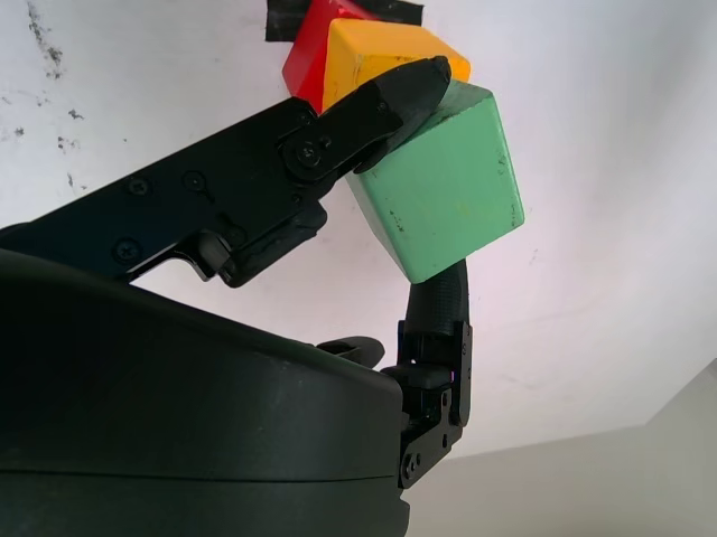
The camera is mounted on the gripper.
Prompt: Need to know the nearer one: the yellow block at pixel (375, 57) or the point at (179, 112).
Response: the yellow block at pixel (375, 57)

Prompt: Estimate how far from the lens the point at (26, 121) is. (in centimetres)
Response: 22.7 centimetres

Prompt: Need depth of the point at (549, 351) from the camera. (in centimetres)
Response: 52.5 centimetres

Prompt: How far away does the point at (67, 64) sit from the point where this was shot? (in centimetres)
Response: 21.5 centimetres

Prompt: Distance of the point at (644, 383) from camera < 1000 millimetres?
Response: yep

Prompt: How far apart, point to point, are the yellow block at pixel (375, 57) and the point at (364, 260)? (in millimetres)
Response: 210 millimetres

